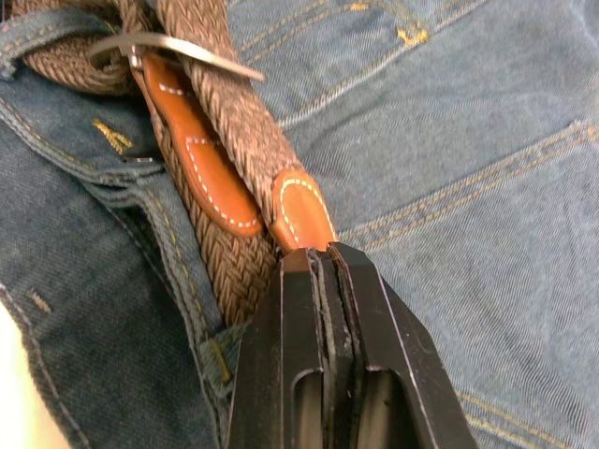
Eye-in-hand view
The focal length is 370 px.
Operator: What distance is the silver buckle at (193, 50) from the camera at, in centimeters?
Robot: 9.2 centimeters.
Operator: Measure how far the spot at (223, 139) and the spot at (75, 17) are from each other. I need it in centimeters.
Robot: 7.4 centimeters.
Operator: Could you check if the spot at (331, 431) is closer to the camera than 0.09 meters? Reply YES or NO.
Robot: YES.
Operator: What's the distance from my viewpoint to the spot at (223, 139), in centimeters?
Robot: 9.6 centimeters.
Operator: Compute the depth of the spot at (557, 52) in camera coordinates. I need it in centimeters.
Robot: 18.0 centimeters.
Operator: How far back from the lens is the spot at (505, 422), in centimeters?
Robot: 12.2 centimeters.
